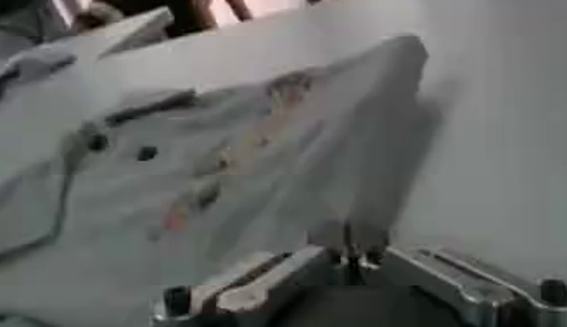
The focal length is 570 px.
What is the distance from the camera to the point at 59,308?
0.290 m

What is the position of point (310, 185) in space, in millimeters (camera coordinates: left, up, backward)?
(-13, -10, -260)

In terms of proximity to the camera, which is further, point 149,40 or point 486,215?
point 149,40

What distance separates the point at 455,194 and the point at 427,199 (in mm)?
12

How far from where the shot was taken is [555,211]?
0.669 feet

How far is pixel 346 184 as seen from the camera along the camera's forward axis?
25.6 cm

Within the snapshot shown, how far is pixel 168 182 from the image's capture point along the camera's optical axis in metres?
0.334

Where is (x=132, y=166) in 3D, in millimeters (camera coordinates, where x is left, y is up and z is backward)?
(91, -1, -359)

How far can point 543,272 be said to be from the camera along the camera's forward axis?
0.607 feet

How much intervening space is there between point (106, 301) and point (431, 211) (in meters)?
0.156

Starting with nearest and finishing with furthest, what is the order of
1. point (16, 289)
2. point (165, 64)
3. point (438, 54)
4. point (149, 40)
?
point (16, 289)
point (438, 54)
point (165, 64)
point (149, 40)

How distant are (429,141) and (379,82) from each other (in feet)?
0.129

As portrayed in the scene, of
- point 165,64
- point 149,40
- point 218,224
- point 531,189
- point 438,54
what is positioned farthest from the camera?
point 149,40

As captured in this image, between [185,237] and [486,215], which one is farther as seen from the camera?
[185,237]

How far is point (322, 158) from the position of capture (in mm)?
266

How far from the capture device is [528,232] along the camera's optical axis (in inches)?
7.96

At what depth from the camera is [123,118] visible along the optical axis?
15.97 inches

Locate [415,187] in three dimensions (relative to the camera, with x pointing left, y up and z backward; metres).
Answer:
(-0.059, -0.011, -0.254)

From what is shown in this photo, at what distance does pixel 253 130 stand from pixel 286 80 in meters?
0.043

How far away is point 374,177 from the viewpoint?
0.262 metres

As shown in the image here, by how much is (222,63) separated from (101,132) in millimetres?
186

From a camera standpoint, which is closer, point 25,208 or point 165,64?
point 25,208

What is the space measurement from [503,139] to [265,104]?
0.156m
